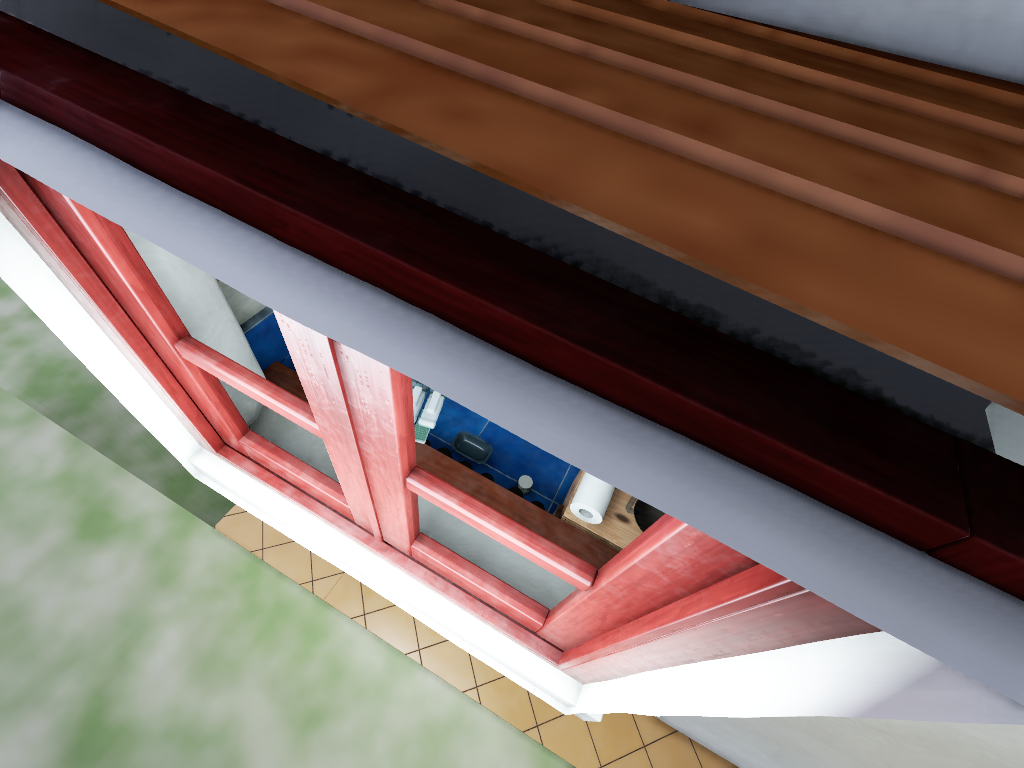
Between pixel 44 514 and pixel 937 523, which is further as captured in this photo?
pixel 44 514

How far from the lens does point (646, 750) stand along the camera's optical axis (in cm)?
183.3

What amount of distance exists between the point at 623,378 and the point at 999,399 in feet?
0.546

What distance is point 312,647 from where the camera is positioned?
1.878 metres

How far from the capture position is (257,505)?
1029 millimetres

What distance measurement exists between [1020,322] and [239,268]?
1.230 ft

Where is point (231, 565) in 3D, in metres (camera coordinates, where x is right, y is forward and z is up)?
(-1.290, 2.017, -0.835)

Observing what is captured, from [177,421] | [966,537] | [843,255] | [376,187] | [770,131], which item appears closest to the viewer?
[843,255]

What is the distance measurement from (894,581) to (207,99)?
2.138ft

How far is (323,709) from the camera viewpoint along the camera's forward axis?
1762mm

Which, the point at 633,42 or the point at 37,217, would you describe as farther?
the point at 37,217

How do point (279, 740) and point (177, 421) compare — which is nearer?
point (177, 421)

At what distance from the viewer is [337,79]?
0.172 metres

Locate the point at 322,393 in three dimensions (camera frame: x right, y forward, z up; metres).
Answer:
(-0.244, 0.564, -0.012)

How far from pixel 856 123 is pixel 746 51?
0.082 meters

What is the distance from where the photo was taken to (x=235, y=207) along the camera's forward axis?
0.320 m

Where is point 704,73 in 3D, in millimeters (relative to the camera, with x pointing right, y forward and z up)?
(99, 226, 160)

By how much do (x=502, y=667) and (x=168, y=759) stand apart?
62.76 inches

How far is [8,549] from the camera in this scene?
1.924m

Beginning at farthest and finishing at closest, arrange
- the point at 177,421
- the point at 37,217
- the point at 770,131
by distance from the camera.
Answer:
the point at 177,421
the point at 37,217
the point at 770,131

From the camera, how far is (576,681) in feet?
2.968

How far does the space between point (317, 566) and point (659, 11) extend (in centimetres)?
231.4

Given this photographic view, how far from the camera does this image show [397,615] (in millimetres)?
1989
